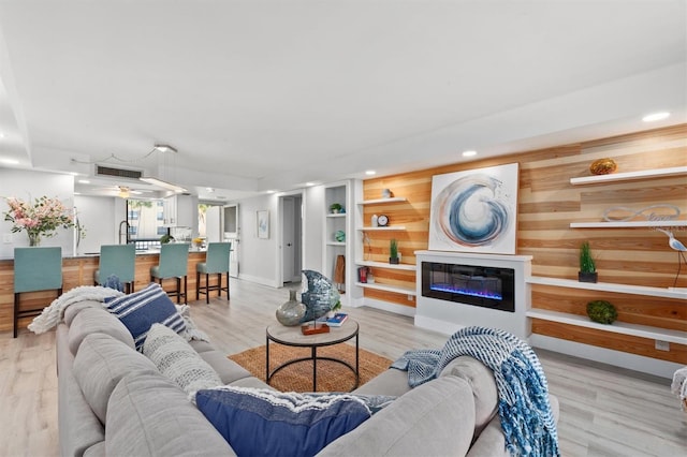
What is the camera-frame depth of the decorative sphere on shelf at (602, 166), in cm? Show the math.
Edges: (588, 168), (617, 164)
Real span across the view ≈ 26.9 cm
Span in pixels = sqrt((617 - 588)^2 + (168 - 164)^2) = 29 px
Focal length ≈ 310 px
Depth = focal length * real span / span in pixels = 310 * 26.9 / 29 = 287.6 cm
